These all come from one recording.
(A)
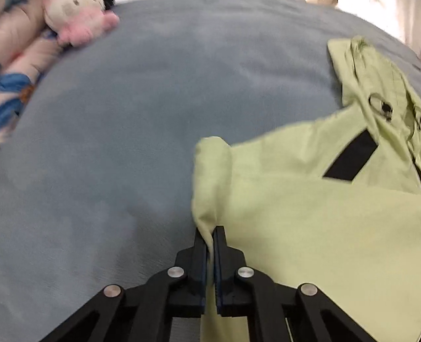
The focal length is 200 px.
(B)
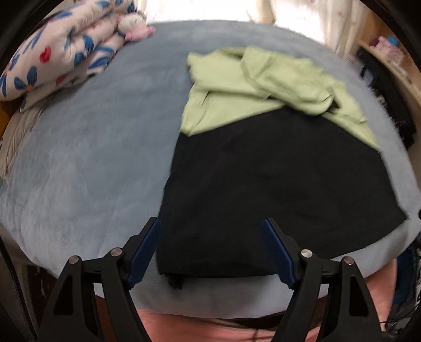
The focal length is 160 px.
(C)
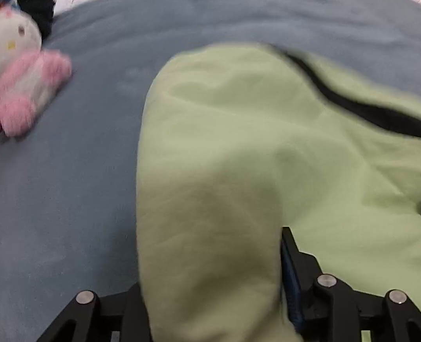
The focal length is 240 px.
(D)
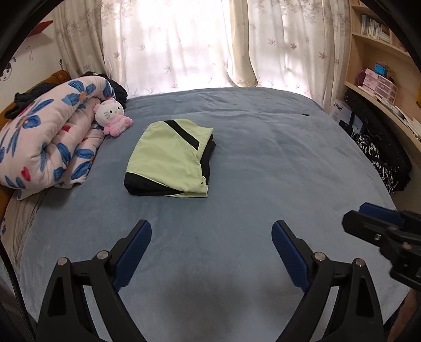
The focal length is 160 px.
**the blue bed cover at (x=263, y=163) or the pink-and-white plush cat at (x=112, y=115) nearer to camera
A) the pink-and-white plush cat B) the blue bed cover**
B

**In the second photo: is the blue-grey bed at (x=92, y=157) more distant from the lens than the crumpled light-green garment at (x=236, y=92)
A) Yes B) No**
B

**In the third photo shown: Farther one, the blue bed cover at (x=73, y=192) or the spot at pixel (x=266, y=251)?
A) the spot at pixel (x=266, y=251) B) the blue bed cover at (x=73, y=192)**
B

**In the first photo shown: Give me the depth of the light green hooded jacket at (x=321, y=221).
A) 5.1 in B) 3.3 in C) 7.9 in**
A

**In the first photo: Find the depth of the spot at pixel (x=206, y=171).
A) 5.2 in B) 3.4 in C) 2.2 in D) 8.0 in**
A

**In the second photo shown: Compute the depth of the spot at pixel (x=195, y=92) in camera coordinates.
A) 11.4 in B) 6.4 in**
A

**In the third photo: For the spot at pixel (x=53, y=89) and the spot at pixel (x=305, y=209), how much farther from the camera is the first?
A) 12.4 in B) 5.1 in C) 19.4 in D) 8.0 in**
B

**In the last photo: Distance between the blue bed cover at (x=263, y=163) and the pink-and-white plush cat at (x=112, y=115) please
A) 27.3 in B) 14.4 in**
A

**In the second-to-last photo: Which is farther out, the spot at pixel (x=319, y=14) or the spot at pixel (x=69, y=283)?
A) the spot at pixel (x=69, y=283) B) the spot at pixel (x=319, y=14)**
B

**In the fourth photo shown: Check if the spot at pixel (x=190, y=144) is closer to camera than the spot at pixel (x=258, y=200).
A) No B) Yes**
A

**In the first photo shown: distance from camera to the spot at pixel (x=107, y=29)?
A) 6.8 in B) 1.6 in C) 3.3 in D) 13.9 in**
D

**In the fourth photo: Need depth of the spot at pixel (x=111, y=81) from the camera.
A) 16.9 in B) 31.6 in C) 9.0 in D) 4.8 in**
B

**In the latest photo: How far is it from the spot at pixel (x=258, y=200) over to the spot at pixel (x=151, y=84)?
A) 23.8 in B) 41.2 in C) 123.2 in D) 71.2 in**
B

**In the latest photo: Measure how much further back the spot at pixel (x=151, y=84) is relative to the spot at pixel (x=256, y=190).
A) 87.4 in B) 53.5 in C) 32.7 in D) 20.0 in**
D

